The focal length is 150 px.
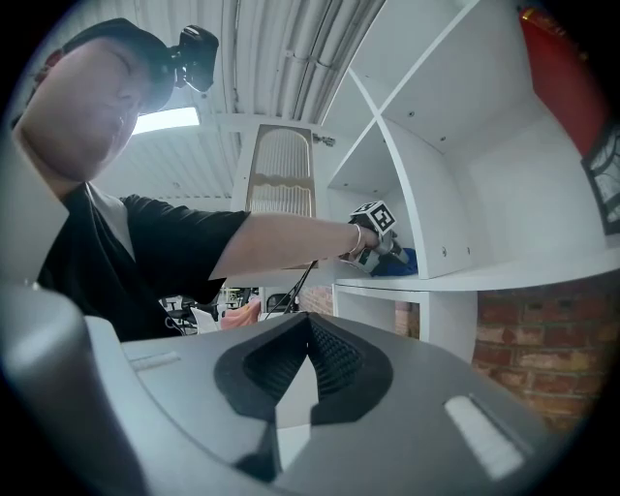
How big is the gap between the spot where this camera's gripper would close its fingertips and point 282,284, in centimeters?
28.8

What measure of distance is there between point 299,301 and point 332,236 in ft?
7.16

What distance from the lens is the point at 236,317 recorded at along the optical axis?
2.13 metres

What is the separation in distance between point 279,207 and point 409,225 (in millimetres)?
426

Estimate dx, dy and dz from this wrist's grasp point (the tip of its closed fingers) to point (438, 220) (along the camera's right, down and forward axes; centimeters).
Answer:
(21.0, -9.0, 7.9)

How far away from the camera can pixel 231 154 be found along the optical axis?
5.915ft

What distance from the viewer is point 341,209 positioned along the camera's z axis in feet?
1.58

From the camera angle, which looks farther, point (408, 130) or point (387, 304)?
point (387, 304)

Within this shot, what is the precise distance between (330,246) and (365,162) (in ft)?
0.88

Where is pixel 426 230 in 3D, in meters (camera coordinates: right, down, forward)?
(0.162, -0.019, 0.170)

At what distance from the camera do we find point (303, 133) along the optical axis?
1.691 feet

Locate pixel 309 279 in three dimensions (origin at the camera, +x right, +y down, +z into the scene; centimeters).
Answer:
(0.0, 9.9, 39.8)

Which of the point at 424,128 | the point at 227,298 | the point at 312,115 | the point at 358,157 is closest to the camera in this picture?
the point at 424,128

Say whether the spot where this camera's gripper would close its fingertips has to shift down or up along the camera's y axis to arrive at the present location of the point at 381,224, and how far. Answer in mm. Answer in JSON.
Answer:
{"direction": "up", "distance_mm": 96}

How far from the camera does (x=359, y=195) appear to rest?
52.1 centimetres

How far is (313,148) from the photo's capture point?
50.8cm

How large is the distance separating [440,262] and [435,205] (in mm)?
94

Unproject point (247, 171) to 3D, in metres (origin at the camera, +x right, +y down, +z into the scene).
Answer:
(-0.201, -0.233, 0.426)

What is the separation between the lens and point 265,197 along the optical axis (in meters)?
0.43

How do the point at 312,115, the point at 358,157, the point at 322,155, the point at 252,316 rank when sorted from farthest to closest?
the point at 252,316 → the point at 312,115 → the point at 322,155 → the point at 358,157

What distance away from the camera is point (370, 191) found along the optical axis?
19.98 inches

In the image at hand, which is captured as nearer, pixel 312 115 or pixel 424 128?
pixel 424 128

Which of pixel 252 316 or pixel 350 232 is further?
pixel 252 316

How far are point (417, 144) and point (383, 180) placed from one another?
20.9 centimetres

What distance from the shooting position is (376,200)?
21.46 inches

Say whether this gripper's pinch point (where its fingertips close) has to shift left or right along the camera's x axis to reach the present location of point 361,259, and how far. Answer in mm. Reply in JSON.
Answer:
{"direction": "right", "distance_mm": 126}

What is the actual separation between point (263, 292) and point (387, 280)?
2.38 meters
